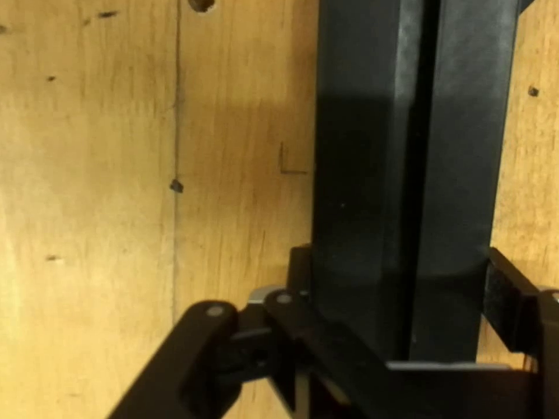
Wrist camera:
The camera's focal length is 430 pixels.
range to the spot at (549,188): 6.6 in
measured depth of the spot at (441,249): 5.6 in
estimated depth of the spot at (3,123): 6.5 in
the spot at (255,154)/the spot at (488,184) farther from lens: The spot at (255,154)
